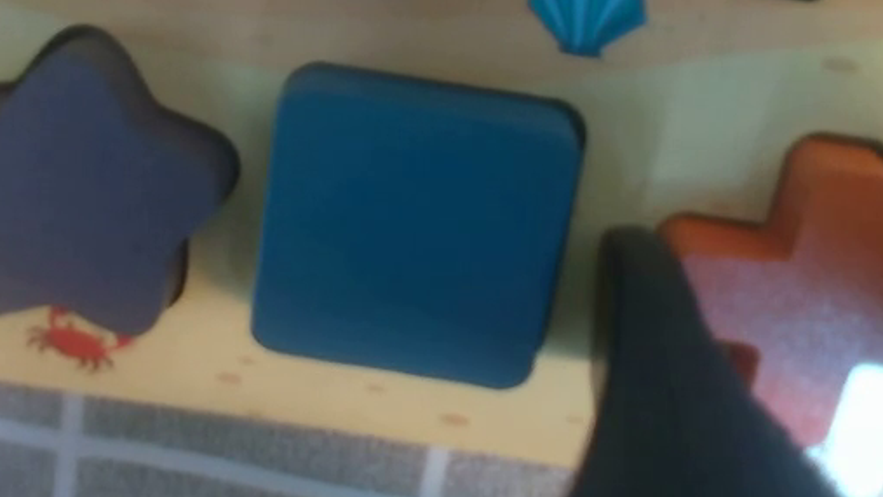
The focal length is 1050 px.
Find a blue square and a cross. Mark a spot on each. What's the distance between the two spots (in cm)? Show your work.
Blue square: pixel (415, 225), depth ≈ 11.4 cm
Cross: pixel (822, 251), depth ≈ 11.5 cm
Difference in the image plane ≈ 4.4 cm
Depth difference = 11.5 - 11.4 = 0.1 cm
Distance = sqrt(difference in the image plane^2 + depth difference^2) = sqrt(4.4^2 + 0.1^2) = 4.4 cm
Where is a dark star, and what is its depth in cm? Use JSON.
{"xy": [67, 182], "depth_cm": 11.5}
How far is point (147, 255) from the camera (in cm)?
11.8
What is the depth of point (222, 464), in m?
0.141
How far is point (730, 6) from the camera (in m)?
0.113
